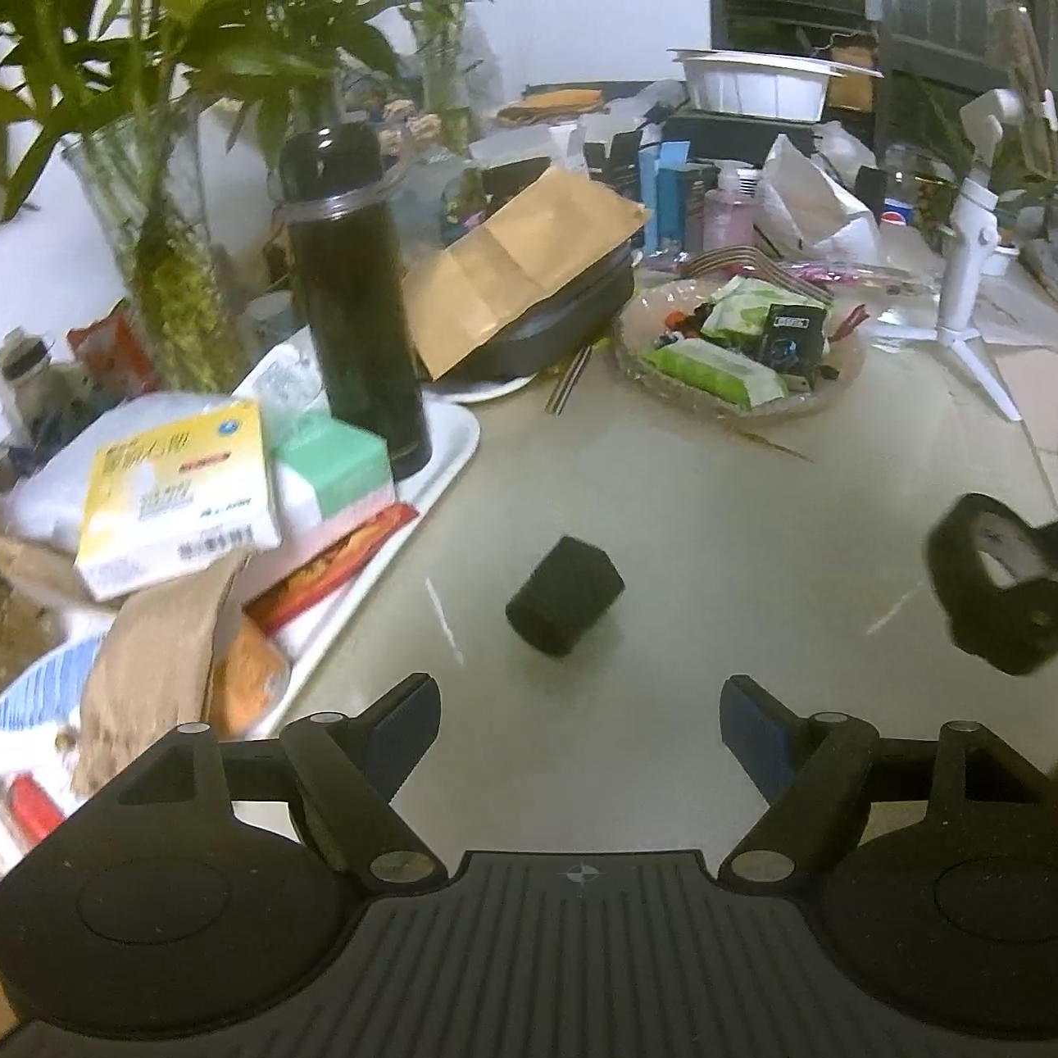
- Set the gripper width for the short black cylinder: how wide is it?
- roughly 1.6 inches
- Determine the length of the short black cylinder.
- roughly 2.3 inches
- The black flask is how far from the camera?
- roughly 12.9 inches
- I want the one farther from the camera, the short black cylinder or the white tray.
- the white tray
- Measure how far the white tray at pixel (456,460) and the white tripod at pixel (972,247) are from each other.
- roughly 19.8 inches
